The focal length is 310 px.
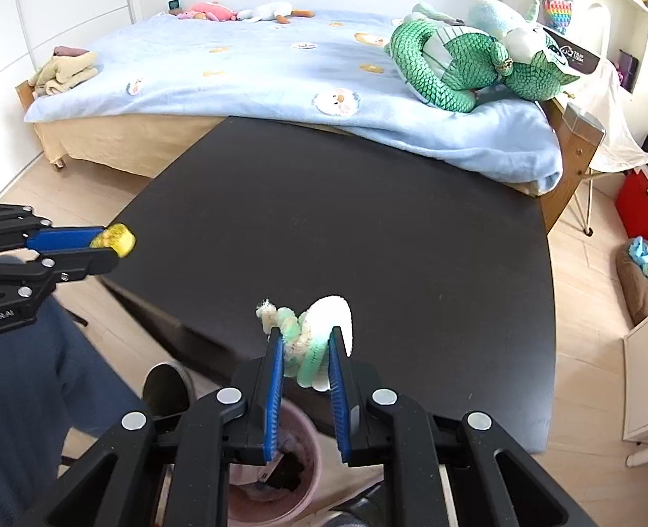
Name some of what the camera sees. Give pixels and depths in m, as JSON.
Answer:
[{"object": "pink plastic bin", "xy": [273, 500], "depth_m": 0.446}]

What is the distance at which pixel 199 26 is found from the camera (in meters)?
1.129

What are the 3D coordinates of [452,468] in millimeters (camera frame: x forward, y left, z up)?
(65, -36, -55)

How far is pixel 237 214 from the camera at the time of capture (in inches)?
14.91

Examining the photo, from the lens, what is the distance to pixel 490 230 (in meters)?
0.377

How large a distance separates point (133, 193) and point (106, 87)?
445 millimetres

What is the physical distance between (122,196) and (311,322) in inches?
46.21

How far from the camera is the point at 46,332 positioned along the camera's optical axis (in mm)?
219

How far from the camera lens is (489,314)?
0.299 meters

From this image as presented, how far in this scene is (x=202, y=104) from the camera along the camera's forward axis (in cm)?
56.1

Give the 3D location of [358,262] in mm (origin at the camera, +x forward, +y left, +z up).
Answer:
(338, -37, 1)

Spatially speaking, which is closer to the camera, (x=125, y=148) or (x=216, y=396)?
(x=216, y=396)

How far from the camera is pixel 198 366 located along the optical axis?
0.599m

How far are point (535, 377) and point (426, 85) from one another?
1.569 feet

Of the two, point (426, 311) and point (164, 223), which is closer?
point (426, 311)

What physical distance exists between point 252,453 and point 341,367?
4.0 cm

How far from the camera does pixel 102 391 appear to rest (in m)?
0.277

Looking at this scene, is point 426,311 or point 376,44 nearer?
point 426,311
